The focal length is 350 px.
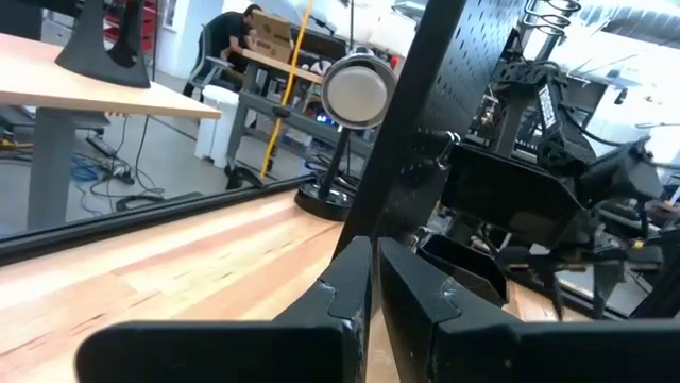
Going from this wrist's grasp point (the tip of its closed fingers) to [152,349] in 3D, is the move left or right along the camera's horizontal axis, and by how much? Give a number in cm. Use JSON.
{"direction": "left", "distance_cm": 2.9}

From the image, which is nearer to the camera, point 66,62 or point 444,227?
point 444,227

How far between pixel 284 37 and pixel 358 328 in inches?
104.42

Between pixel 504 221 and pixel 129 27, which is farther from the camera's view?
pixel 129 27

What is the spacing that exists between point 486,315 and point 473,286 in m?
0.347

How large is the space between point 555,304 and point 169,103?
1142mm

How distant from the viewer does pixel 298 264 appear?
1.606 ft

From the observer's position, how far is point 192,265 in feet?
1.316

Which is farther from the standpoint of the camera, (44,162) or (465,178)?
(44,162)

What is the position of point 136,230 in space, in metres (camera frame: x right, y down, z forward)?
(-0.257, 0.044, 0.427)

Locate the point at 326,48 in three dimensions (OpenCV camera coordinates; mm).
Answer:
(-108, -982, 2301)

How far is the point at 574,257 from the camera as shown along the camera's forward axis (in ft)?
1.505

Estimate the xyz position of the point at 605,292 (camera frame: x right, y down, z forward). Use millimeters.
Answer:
(331, 122, 429)

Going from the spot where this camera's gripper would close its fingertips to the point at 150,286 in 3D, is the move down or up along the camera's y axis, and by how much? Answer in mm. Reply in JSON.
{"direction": "down", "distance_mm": 74}

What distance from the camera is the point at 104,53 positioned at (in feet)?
3.488

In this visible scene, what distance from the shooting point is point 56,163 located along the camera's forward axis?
1.126 metres

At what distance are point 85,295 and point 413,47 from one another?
34.4cm

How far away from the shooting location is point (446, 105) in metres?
0.241

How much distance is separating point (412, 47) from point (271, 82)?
267.3cm

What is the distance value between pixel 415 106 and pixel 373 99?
0.387 meters

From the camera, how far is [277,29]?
2.407m

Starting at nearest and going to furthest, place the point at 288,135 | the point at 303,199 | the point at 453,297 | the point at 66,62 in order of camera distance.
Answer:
the point at 453,297 < the point at 303,199 < the point at 66,62 < the point at 288,135

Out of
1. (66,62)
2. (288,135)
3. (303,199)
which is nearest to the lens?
(303,199)

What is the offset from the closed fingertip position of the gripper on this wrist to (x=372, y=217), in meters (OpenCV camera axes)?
(0.007, -0.006, 0.087)

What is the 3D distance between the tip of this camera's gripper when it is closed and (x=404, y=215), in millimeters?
152

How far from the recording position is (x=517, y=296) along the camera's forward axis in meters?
0.636

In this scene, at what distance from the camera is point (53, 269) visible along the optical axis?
0.324 m
